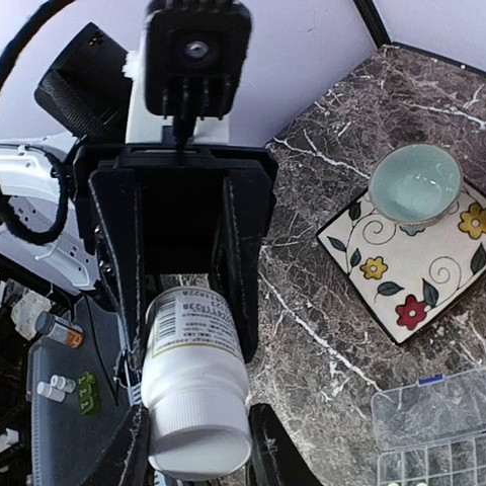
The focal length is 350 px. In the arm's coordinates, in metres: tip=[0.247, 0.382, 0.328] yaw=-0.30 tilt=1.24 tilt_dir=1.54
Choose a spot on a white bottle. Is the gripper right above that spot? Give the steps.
White bottle: at (195, 382)
Where the gripper would land: (200, 419)
Gap right in the picture ≈ 0.007 m
Gap up in the picture ≈ 0.008 m
Picture right, in the arm's axes = (cos(yaw), sin(yaw)) = (cos(-0.30), sin(-0.30)) = (0.955, -0.296)
Picture up, in the arm's axes = (-sin(yaw), cos(yaw)) = (0.296, 0.955)
Move = gap right · picture right + gap up · picture up = 0.007 · (0.955, -0.296) + 0.008 · (0.296, 0.955) = (0.009, 0.006) m
Target = tip + move = (0.247, 0.382) + (0.009, 0.006) = (0.256, 0.388) m
Length of the move = √(0.009² + 0.006²) = 0.011 m
Lined up (within 0.02 m)? 0.011 < 0.02, so yes
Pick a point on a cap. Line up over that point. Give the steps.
Cap: at (200, 439)
Where the gripper would land: (200, 419)
Gap right in the picture ≈ 0.009 m
Gap up in the picture ≈ -0.008 m
Picture right, in the arm's axes = (cos(yaw), sin(yaw)) = (cos(-0.30), sin(-0.30)) = (0.955, -0.296)
Picture up, in the arm's axes = (-sin(yaw), cos(yaw)) = (0.296, 0.955)
Move = gap right · picture right + gap up · picture up = 0.009 · (0.955, -0.296) + (-0.008) · (0.296, 0.955) = (0.006, -0.010) m
Target = tip + move = (0.247, 0.382) + (0.006, -0.010) = (0.253, 0.372) m
Length of the move = √(0.006² + (-0.010)²) = 0.012 m
Lined up before moving (within 0.02 m)? 0.012 < 0.02, so yes
